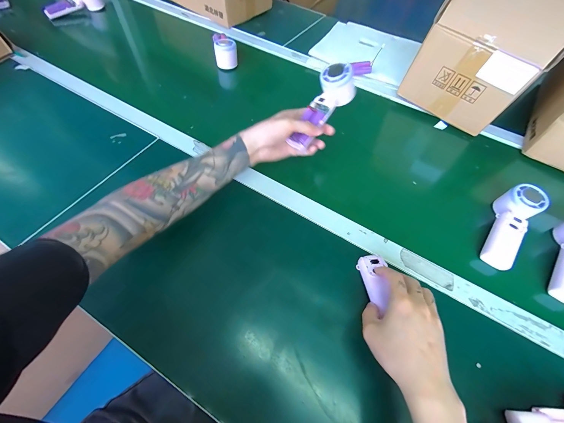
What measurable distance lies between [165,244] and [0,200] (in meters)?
0.321

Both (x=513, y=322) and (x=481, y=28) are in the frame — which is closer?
(x=513, y=322)

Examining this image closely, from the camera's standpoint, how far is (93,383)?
895 millimetres

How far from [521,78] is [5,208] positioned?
39.20 inches

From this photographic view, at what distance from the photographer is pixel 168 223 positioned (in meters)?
0.364

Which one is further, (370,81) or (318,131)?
(370,81)

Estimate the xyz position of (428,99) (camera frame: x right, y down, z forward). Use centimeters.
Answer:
(34.3, -26.2, 59.0)

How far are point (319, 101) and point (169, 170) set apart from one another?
0.278m

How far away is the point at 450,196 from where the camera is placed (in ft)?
2.528

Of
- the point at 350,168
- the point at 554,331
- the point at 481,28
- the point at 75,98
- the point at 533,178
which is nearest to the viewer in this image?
the point at 554,331

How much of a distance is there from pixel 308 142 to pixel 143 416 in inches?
20.49

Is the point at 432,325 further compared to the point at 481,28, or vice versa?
the point at 481,28

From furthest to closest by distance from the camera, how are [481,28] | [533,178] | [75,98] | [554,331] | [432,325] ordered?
[533,178] → [75,98] → [481,28] → [554,331] → [432,325]

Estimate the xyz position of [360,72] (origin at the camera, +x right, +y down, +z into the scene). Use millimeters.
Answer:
(210, -371, 676)

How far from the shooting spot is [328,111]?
1.453 feet

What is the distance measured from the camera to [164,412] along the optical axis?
1.316ft

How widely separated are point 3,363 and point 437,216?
0.959 m

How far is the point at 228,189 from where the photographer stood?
1.539ft

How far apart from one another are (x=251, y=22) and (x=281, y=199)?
2.332ft

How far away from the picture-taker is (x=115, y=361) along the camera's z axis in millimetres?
940

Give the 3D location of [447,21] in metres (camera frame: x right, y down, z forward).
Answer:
(0.322, -0.369, 0.492)

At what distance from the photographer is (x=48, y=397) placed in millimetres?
769

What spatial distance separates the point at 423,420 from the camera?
9.15 inches
